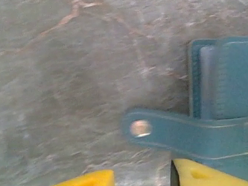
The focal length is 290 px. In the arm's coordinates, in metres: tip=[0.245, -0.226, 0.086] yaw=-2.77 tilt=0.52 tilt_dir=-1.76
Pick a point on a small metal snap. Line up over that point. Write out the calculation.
Small metal snap: at (141, 127)
Where the gripper would land: (105, 126)
Error right in the image ≈ 0.020 m
Error up in the image ≈ -0.001 m
Image right, in the arm's axes = (cos(yaw), sin(yaw)) = (cos(-2.77), sin(-2.77)) = (-0.932, -0.363)
Image up, in the arm's axes = (-sin(yaw), cos(yaw)) = (0.363, -0.932)
Move = error right × image right + error up × image up = 0.020 × (-0.932, -0.363) + (-0.001) × (0.363, -0.932) = (-0.019, -0.006) m
Target = tip + move = (0.245, -0.226) + (-0.019, -0.006) = (0.226, -0.232) m
Length of the move = √((-0.019)² + (-0.006)²) = 0.01992 m
Lined up already (within 0.02 m)? 0.01992 < 0.02, so yes
